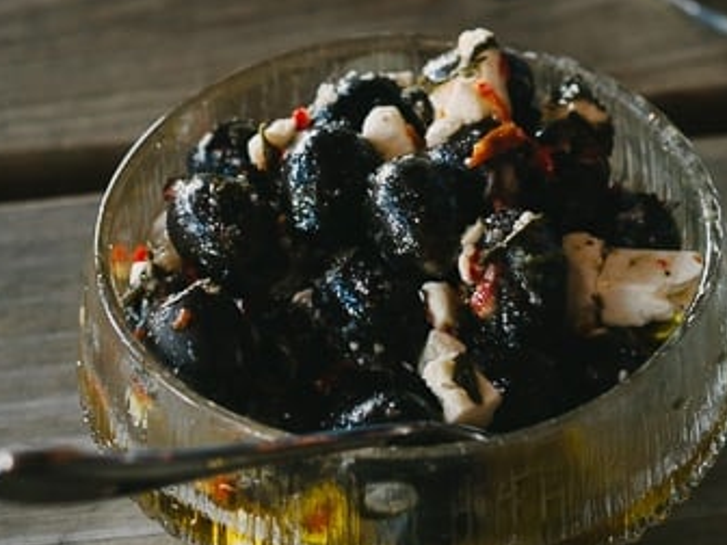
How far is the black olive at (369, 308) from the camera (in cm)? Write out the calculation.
Opposite edges: (360, 249), (360, 366)
Actual span ~ 2.4 cm
Span in the image = 366 - 249 = 117 px
Focal length ~ 2160 px
Distance = focal length * actual span / span in the image = 2160 * 2.4 / 117 = 44.3 cm
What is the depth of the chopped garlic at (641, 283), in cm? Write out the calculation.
Opposite edges: (567, 282), (701, 282)
Actual span ~ 2.8 cm
Span in the image = 701 - 567 = 134 px
Distance = focal length * actual span / span in the image = 2160 * 2.8 / 134 = 45.1 cm
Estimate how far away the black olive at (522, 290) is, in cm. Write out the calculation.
Opposite edges: (515, 210), (516, 352)
Actual span ~ 2.9 cm
Span in the image = sqrt((516 - 515)**2 + (352 - 210)**2) = 142 px
Distance = focal length * actual span / span in the image = 2160 * 2.9 / 142 = 44.1 cm
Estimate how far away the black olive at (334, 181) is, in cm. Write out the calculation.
Opposite edges: (329, 125), (330, 252)
Actual span ~ 2.8 cm
Span in the image = sqrt((330 - 329)**2 + (252 - 125)**2) = 127 px
Distance = focal length * actual span / span in the image = 2160 * 2.8 / 127 = 47.6 cm
